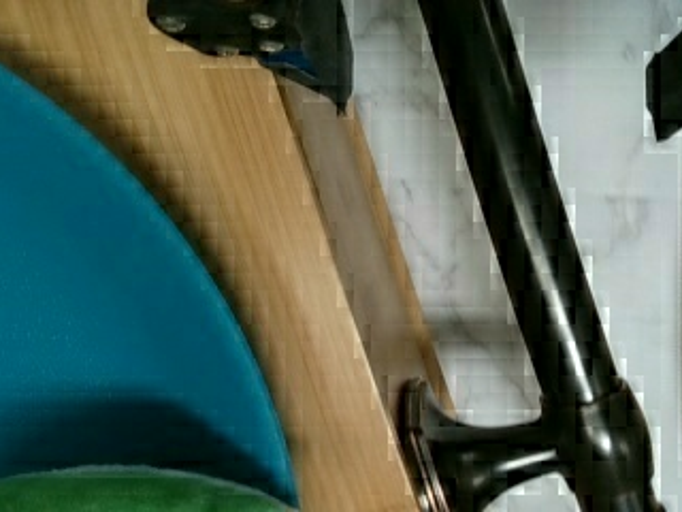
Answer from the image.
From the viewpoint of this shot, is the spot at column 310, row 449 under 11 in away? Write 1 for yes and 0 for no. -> 1
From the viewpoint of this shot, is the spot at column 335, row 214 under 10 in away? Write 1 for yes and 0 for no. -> 1
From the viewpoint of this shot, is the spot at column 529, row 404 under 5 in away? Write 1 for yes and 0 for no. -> 0
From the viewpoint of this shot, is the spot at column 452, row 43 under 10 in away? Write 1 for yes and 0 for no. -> 1
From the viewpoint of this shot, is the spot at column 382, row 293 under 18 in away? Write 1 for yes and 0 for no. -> 1
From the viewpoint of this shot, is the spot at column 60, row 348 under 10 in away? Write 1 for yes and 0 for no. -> 1
